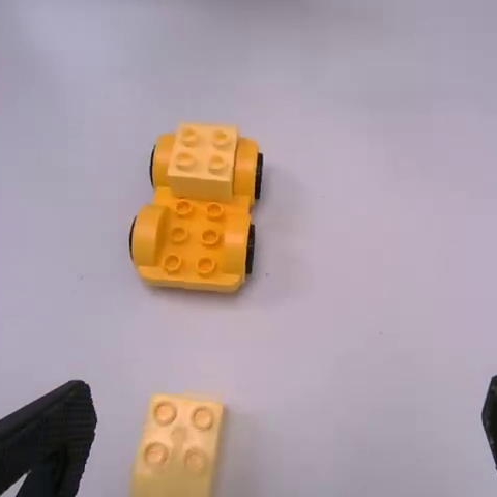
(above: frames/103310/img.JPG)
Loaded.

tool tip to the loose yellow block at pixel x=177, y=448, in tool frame 45 mm left / 71 mm down / 43 mm forward
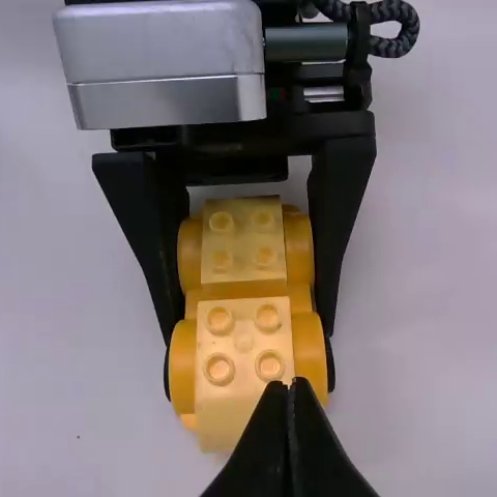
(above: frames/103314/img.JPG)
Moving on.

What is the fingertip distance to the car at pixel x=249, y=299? 54 mm
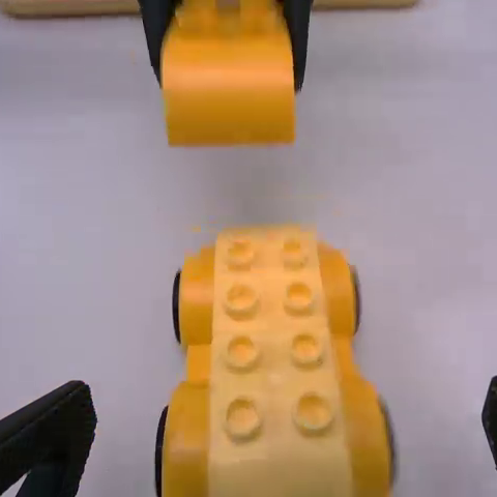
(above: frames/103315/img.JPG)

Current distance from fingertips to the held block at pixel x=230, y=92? 75 mm
